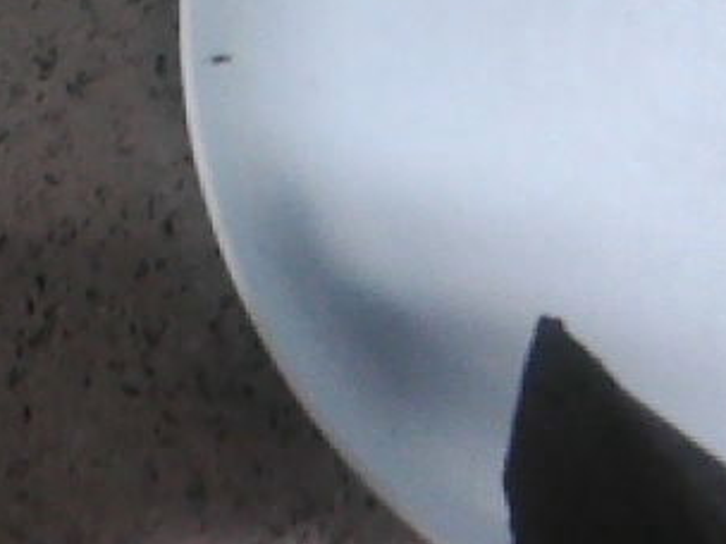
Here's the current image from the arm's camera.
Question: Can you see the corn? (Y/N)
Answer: N.

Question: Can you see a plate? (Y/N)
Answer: Y.

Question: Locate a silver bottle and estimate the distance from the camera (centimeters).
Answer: I don't see a silver bottle.

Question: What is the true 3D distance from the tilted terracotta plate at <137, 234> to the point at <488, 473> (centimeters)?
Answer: No tilted terracotta plate in view, so I can't say.

